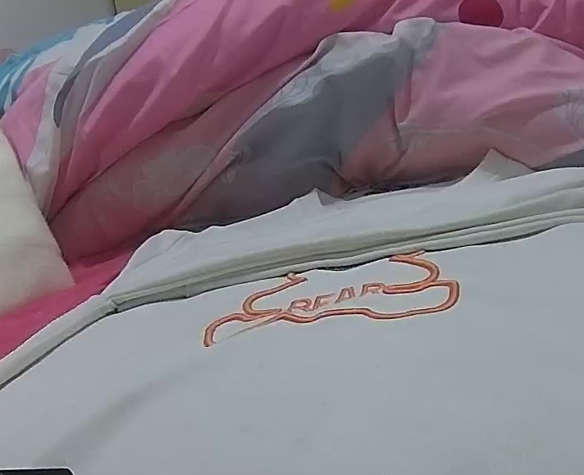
<question>Give the depth of the spot at pixel x=207, y=436 relative to the camera. (Unit: inches) A rough figure will do.</question>
<answer>9</answer>
<question>Measure how much further back the spot at pixel x=71, y=126 is relative to the spot at pixel x=441, y=317. (Unit: inches) A rough figure will do.</question>
<answer>15</answer>
<question>Is it the spot at pixel x=166, y=340 or the spot at pixel x=549, y=276 that's farther from the camera?</question>
<answer>spot at pixel x=166, y=340</answer>
<question>How far is the spot at pixel x=216, y=149 from me, looking through this camera, in inches? A rough figure will do.</question>
<answer>26</answer>
<question>Can you tell how far the spot at pixel x=303, y=87 is from the camera, in inches? A rough figure will do.</question>
<answer>24</answer>
<question>In three-dimensional space, how far apart are the spot at pixel x=303, y=87 and the spot at pixel x=441, y=317, in inches? A rough figure will do.</question>
<answer>16</answer>
<question>What distance separates the spot at pixel x=166, y=340 from the spot at pixel x=207, y=436, in inches? A rough figure will do.</question>
<answer>5</answer>
